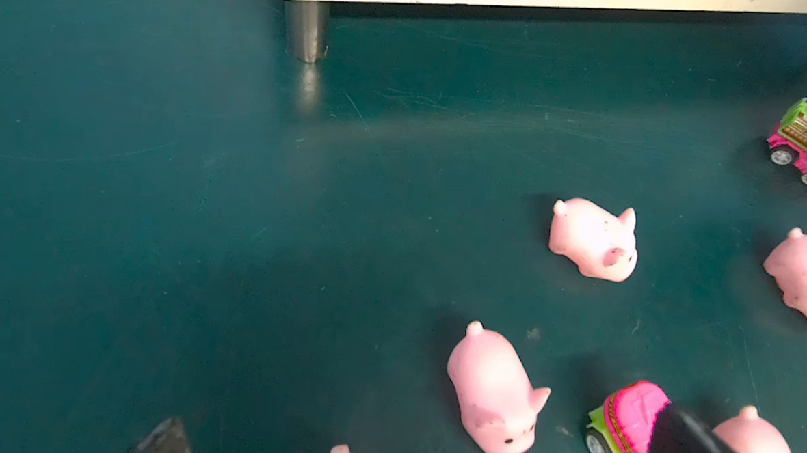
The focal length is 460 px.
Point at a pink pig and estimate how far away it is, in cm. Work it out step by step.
Location: (500, 403)
Edges: (461, 418), (522, 366)
Size in pixels = sqrt((522 - 461)^2 + (418 - 366)^2) = 80 px
Real size ≈ 3.1 cm
Distance = focal length * real size / size in pixels = 460 * 3.1 / 80 = 17.8 cm
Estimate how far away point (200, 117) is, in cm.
23.6
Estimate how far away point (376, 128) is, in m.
0.255
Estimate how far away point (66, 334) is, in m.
0.181
